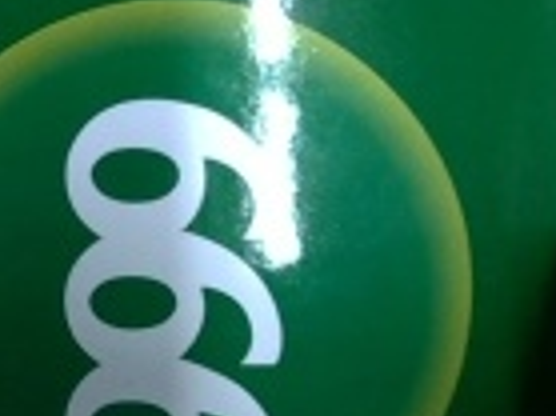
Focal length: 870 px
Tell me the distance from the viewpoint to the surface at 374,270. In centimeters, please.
About 8.1 centimeters
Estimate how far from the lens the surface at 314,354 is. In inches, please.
About 3.2 inches
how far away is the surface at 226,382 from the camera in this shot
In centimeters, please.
About 7.9 centimeters
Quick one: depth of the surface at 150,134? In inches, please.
About 2.9 inches
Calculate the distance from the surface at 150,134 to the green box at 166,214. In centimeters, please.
About 0.7 centimeters
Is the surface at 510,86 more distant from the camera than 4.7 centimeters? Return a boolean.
True
